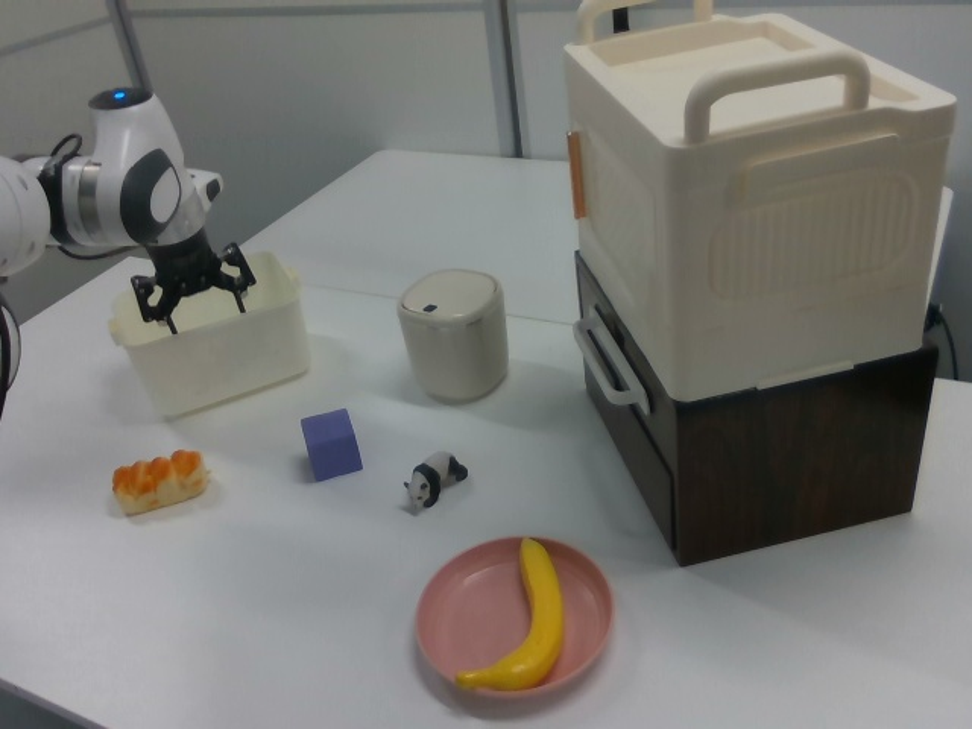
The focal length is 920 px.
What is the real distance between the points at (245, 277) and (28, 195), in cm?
46.8
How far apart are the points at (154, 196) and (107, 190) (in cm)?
4.9
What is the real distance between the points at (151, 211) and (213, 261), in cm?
20.9
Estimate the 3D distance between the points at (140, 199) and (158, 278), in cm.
22.0
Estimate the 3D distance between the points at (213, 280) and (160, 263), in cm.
7.9
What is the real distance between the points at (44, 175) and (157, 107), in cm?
14.2
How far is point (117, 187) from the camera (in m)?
0.967
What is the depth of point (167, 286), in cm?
119.2
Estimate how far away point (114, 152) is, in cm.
98.4
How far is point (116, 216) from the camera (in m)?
0.973
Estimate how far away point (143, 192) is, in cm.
98.2
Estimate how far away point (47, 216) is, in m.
0.805
